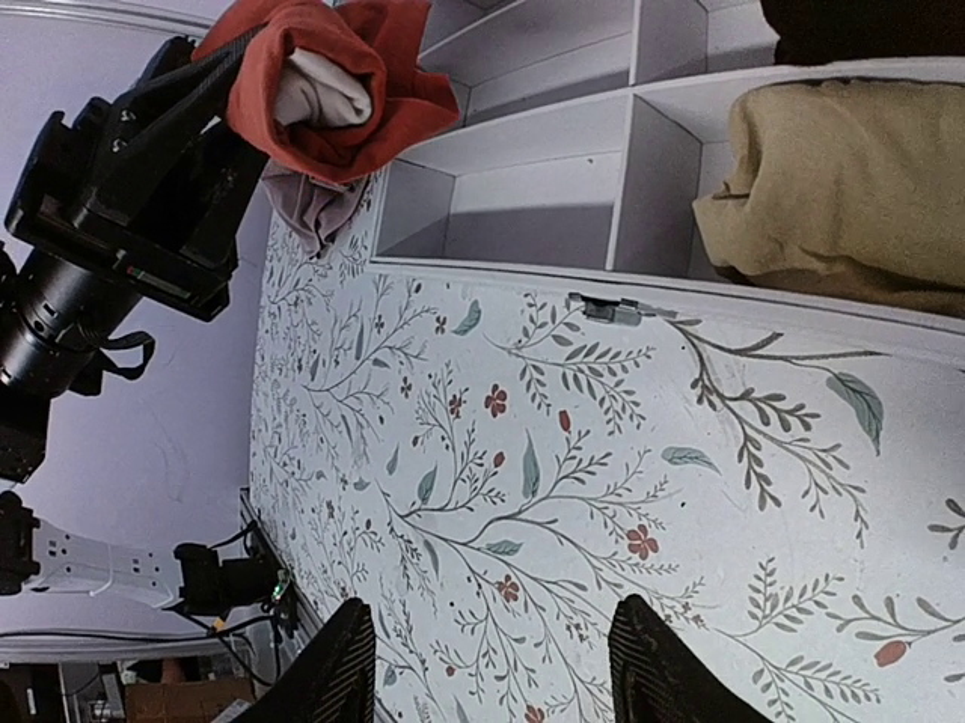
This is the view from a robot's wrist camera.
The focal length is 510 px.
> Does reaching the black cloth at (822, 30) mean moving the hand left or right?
right
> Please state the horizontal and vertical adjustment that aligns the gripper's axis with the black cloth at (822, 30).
right by 2.9 inches and up by 4.7 inches
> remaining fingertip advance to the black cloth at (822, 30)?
approx. 1.6 inches
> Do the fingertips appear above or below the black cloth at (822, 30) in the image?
below
